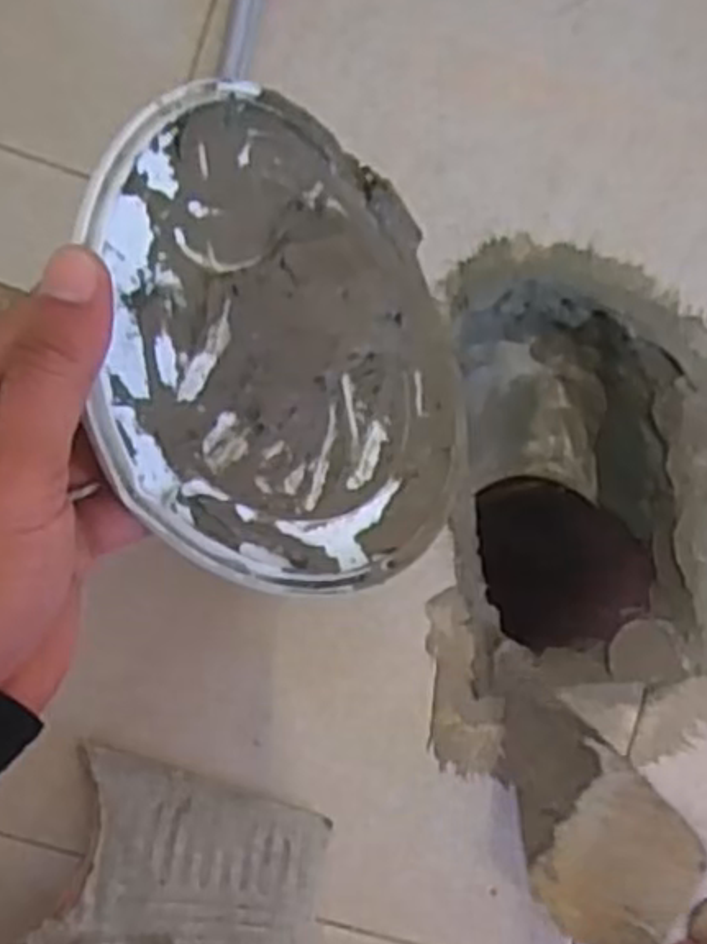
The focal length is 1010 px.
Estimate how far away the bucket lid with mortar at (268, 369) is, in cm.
34.1
